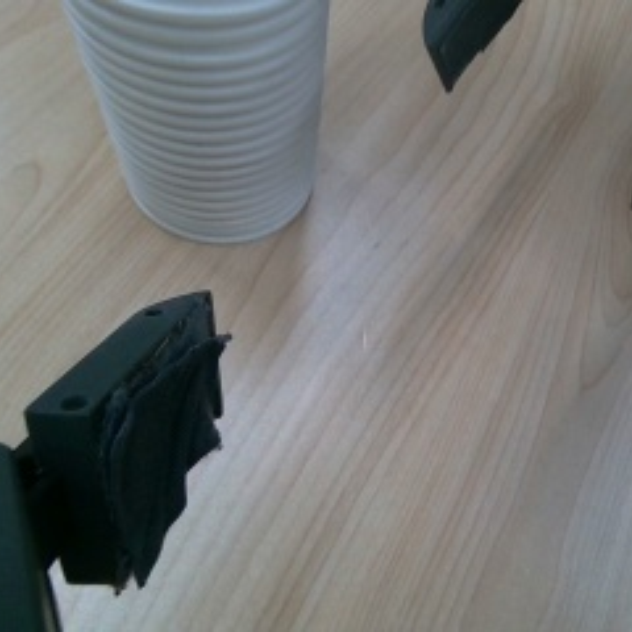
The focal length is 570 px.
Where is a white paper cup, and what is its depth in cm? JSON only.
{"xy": [206, 67], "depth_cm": 14.5}
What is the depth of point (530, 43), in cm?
29.5
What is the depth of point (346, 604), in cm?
16.7
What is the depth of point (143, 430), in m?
0.074
